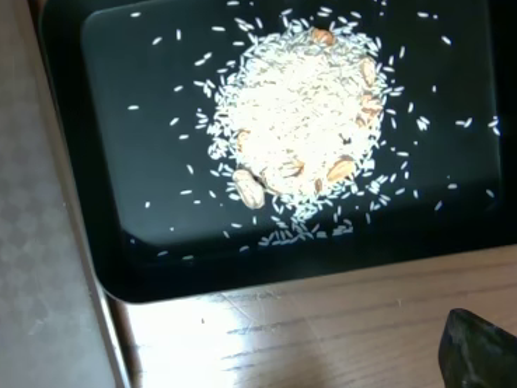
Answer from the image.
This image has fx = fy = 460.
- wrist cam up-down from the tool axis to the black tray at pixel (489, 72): up by 1.7 centimeters
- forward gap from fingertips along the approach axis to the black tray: 21.2 centimeters
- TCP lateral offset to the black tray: right by 17.1 centimeters
